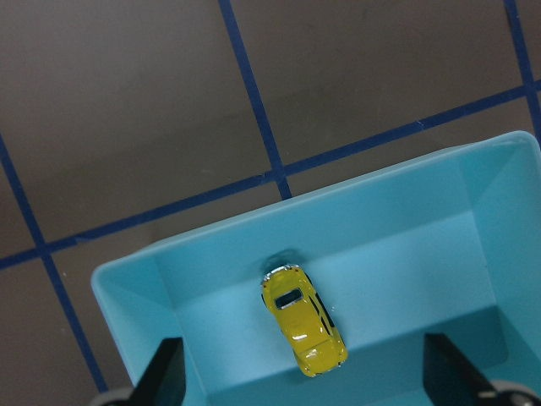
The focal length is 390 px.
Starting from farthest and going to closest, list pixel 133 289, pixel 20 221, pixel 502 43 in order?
1. pixel 20 221
2. pixel 502 43
3. pixel 133 289

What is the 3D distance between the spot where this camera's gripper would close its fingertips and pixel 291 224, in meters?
0.214

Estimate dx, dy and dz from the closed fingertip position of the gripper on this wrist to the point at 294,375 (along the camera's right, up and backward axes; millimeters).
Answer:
(10, -114, -231)

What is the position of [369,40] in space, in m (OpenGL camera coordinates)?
(0.087, 0.145, -0.350)

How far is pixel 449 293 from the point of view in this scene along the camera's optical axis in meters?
0.377

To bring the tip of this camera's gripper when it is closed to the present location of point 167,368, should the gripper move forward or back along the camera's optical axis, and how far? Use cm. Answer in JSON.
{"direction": "back", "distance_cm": 3.5}

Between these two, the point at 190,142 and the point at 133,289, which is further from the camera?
the point at 190,142

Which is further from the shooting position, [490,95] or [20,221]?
[20,221]

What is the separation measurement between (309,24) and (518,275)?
27.9cm

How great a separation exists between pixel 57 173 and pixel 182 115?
132 millimetres

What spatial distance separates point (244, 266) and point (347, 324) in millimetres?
115

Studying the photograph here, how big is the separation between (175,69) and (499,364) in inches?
16.46

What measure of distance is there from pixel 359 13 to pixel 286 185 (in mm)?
166

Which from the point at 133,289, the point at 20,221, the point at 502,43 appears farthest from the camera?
the point at 20,221

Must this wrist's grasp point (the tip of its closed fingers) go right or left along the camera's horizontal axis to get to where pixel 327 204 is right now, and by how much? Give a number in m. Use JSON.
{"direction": "right", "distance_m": 0.040}

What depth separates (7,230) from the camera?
0.379 m

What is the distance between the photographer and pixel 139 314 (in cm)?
32.4

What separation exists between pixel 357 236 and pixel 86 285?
0.267 m

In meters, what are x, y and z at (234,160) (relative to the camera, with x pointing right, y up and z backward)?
(-0.035, 0.040, -0.367)

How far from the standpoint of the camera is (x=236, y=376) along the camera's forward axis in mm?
392

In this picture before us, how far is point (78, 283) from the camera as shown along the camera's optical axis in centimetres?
38.6

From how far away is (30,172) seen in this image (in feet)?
1.218

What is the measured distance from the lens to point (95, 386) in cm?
39.9

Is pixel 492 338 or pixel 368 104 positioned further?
pixel 492 338

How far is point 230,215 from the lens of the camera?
0.374m

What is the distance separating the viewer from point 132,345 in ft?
0.986

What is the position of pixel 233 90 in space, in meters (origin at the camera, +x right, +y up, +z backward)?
(-0.035, 0.103, -0.358)
